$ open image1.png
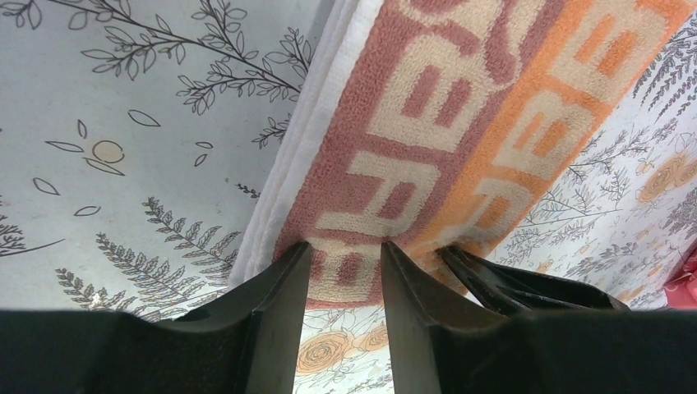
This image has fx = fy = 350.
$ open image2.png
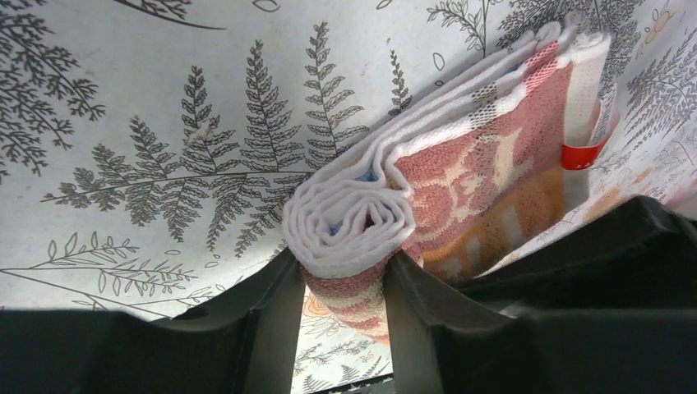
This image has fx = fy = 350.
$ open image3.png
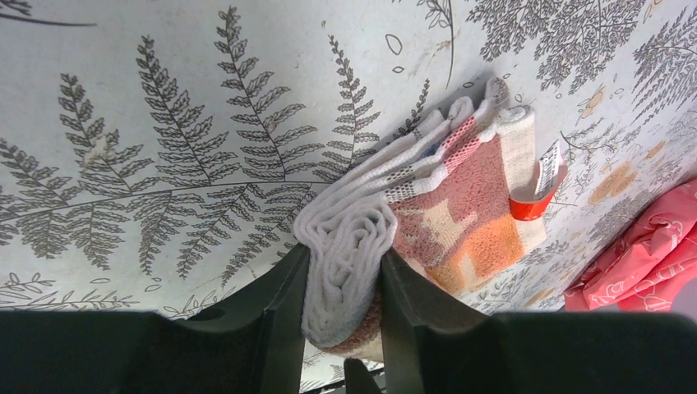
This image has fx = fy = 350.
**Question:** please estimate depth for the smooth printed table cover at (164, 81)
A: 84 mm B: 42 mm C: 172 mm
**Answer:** A

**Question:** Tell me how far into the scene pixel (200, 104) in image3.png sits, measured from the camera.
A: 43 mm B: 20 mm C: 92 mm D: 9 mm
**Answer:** C

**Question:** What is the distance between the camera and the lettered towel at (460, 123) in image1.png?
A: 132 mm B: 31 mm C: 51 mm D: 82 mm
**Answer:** A

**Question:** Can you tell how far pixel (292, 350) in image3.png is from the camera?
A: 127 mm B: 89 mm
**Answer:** B

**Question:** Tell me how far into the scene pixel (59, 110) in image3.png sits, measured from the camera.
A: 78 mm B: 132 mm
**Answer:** A

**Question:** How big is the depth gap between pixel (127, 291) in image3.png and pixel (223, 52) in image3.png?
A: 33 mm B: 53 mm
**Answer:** A

